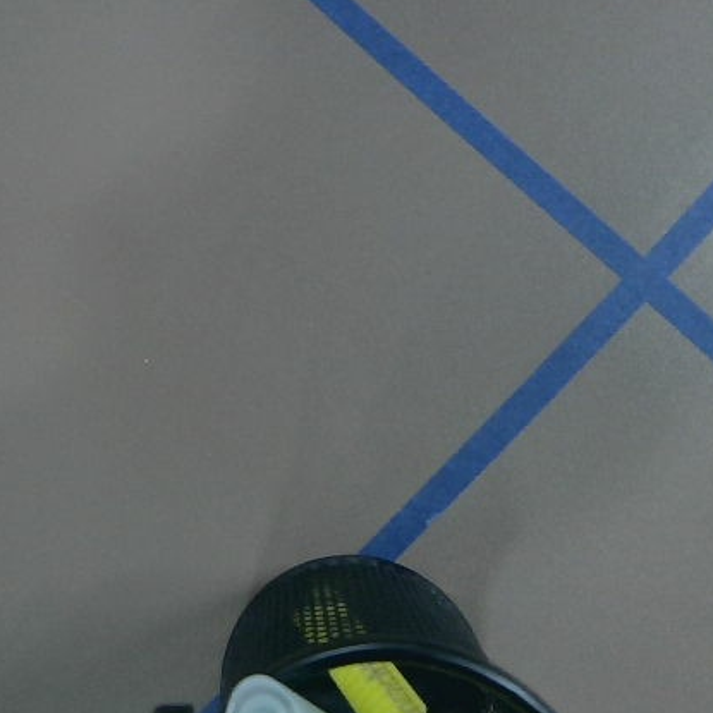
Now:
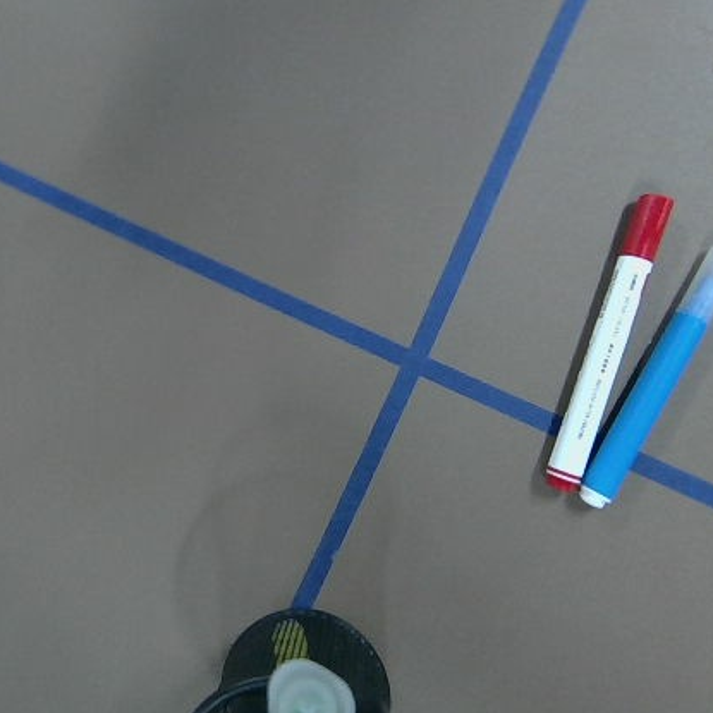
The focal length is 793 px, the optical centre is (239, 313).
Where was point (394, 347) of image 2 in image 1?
[623, 248]
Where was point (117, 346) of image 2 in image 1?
[204, 109]
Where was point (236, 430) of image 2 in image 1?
[342, 290]
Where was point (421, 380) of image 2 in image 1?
[647, 307]
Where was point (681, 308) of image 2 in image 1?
out of view
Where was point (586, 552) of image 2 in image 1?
out of view
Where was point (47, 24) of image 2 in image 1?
out of view
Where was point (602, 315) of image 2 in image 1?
out of view
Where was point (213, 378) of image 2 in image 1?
[334, 204]
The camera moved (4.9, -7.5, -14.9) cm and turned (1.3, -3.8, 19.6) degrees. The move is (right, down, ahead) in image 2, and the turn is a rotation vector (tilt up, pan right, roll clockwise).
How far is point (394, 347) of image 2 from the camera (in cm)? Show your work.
Match in image 1: (623, 248)
Lens distortion: small
With the camera's turn undone = (623, 248) rotated by (-1.3, 3.8, -19.6) degrees = (645, 126)
Parallax in x = 645 − 394 = 251 px
Pixels from centre = 645 − 239 = 406 px
Depth = (focal length × move right − pixels from centre × move ahead) ÷ parallax = (793 × 4.9 − 406 × (-14.9)) ÷ 251 = (3885.7 − (-6049.4)) ÷ 251 = 9935.1 ÷ 251 = 39.6 cm
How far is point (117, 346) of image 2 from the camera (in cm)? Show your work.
Match in image 1: (204, 109)
Lens distortion: small
With the camera's turn undone = (204, 109) rotated by (-1.3, 3.8, -19.6) degrees = (193, 143)
Parallax in y = 143 − 346 = -203 px
Pixels from centre = 143 − 313 = -170 px
Depth = (focal length × move down − pixels from centre × move ahead) ÷ parallax = (793 × (-7.5) − (-170) × (-14.9)) ÷ (-203) = (-5947.5 − 2533) ÷ (-203) = -8480.5 ÷ (-203) = 41.8 cm
